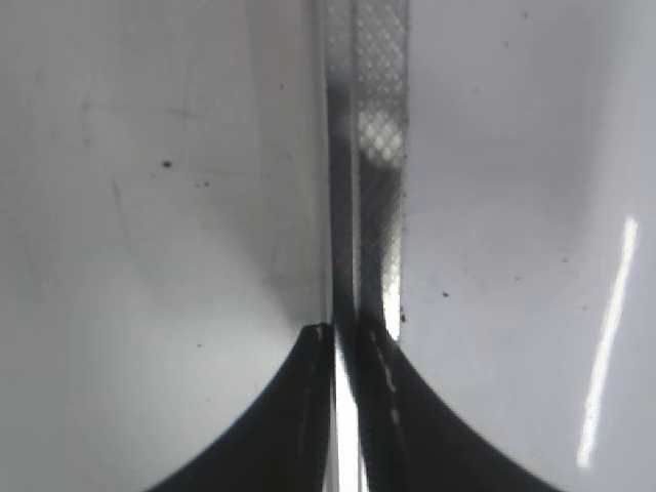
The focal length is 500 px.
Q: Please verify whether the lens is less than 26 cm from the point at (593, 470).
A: yes
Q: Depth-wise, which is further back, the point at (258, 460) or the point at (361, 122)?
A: the point at (361, 122)
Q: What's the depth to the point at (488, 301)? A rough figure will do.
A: ~13 cm
